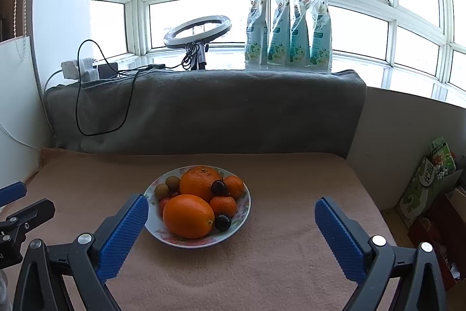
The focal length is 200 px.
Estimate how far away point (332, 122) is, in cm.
40.0
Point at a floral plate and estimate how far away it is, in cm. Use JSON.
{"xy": [243, 206], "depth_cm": 30.8}
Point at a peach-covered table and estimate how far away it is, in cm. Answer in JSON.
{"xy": [228, 276], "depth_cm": 22.2}
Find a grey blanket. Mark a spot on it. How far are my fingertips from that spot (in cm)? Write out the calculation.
Where the fingertips would meet: at (231, 194), depth ≈ 12.9 cm
Grey blanket: at (202, 109), depth ≈ 39.0 cm
Forward = object depth − fingertip depth = 39.0 − 12.9 = 26.1 cm
Right of the fingertips ≈ -5.4 cm
Down from the fingertips ≈ -9.5 cm
Straight-line distance = √(forward² + right² + down²) = √(26.1² + (-5.4)² + (-9.5)²) = 28.3 cm
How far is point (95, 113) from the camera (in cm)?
39.4
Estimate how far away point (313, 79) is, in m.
0.36
